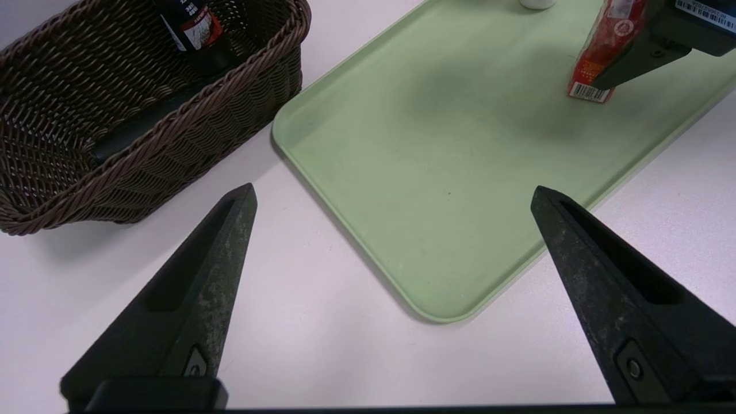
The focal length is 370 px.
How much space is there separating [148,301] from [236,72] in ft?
0.848

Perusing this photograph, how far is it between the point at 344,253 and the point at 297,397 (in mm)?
118

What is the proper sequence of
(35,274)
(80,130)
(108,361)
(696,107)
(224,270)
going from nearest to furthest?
(108,361) → (224,270) → (696,107) → (35,274) → (80,130)

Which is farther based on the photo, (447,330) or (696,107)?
(696,107)

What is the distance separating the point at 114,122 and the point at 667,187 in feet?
1.788

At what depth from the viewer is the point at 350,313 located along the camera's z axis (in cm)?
30.0

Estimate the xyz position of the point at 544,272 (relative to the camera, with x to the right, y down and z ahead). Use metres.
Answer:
(0.136, 0.048, 0.284)

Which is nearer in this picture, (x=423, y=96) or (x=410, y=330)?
(x=410, y=330)

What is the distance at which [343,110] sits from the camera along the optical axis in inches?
14.88

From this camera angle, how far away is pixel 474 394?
0.859ft

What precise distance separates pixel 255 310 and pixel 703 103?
1.372 ft

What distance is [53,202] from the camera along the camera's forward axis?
0.900 feet

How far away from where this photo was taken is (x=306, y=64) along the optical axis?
1.367 feet

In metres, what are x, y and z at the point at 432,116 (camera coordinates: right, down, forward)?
(0.062, -0.089, 0.355)

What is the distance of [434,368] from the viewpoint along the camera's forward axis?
27.3 cm

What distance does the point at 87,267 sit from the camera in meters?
0.368

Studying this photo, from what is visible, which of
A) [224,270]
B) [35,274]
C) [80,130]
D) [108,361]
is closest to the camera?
[108,361]

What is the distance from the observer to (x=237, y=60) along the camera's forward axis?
390 millimetres

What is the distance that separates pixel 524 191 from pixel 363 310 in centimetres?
16.6

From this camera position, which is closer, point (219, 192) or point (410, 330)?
point (410, 330)

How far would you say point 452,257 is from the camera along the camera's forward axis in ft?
0.986

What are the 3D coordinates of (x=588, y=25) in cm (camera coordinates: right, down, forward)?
(21.8, -18.1, 36.1)

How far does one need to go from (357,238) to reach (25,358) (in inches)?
13.02
